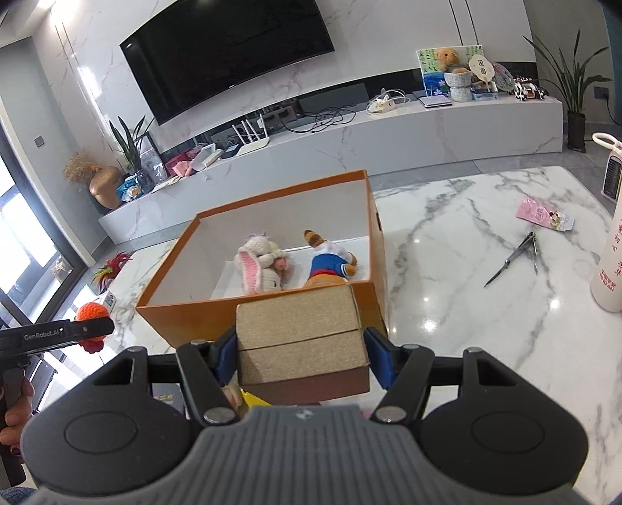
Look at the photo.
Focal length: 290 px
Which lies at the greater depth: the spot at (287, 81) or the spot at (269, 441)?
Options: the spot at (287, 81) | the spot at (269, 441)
the spot at (287, 81)
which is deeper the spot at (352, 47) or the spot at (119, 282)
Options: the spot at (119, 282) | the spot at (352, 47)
the spot at (352, 47)
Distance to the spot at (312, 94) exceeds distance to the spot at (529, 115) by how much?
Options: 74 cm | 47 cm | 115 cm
47 cm
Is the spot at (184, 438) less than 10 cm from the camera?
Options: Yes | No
Yes
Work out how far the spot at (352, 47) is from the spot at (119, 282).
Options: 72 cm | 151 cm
151 cm
